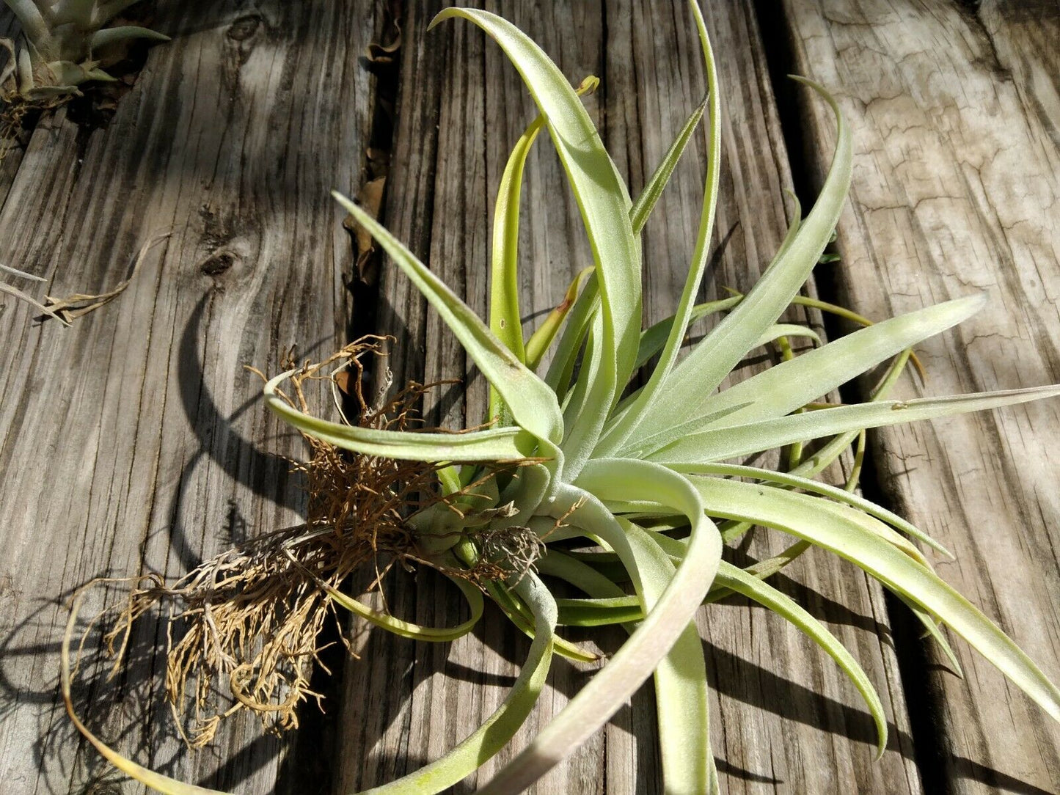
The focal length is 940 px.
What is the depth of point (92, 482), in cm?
31.9
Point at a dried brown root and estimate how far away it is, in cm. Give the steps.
Location: (290, 573)
Endpoints: (175, 716), (426, 389)
Apparent size = √((426 − 175)² + (716 − 389)²) = 412 px
Real size ≈ 12.2 cm
Distance from the camera = focal length × real size / apparent size = 940 × 12.2 / 412 = 27.8 cm
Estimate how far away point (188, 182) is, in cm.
38.3
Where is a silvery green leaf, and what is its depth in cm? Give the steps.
Location: (475, 339)
Endpoints: (338, 193), (561, 438)
Apparent size = √((561 − 338)² + (438 − 193)²) = 331 px
Real size ≈ 7.8 cm
Distance from the camera = focal length × real size / apparent size = 940 × 7.8 / 331 = 22.2 cm
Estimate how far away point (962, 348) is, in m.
0.37
